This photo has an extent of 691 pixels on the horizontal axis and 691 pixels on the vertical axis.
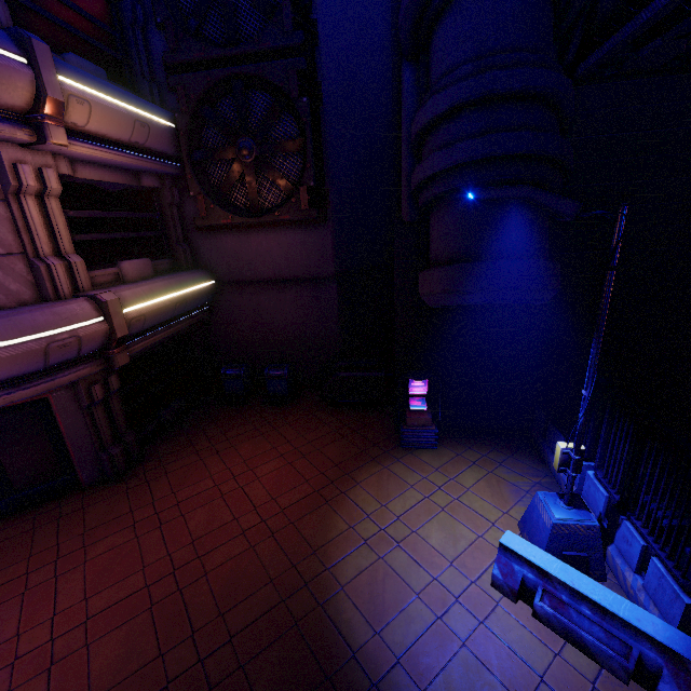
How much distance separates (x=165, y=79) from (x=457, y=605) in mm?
15057

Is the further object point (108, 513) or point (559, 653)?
point (108, 513)

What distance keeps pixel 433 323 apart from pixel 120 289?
26.2 feet

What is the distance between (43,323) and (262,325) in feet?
22.1

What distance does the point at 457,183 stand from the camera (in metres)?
6.05

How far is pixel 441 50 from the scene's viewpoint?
640 cm

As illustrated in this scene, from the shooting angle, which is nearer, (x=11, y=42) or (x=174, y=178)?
(x=11, y=42)

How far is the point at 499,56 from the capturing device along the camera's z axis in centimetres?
561

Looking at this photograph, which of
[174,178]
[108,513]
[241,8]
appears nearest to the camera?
[108,513]

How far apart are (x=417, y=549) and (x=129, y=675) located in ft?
15.6

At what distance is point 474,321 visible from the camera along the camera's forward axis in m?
9.12

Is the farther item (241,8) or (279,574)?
(241,8)

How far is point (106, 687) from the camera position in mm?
4766

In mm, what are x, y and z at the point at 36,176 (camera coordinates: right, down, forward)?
(-6264, -3422, 6996)

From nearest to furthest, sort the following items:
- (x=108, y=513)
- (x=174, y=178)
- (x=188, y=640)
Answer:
(x=188, y=640) < (x=108, y=513) < (x=174, y=178)

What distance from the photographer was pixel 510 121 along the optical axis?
18.8 feet

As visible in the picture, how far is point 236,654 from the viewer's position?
504 centimetres

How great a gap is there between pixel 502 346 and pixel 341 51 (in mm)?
9721

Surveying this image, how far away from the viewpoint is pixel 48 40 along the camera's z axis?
777cm

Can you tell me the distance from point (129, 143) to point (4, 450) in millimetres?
7912

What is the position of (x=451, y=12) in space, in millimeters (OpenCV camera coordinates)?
(1888, -5912, 6133)

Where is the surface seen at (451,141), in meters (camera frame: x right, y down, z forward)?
(1.90, -3.63, 6.16)

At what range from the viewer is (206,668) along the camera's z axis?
16.1 feet
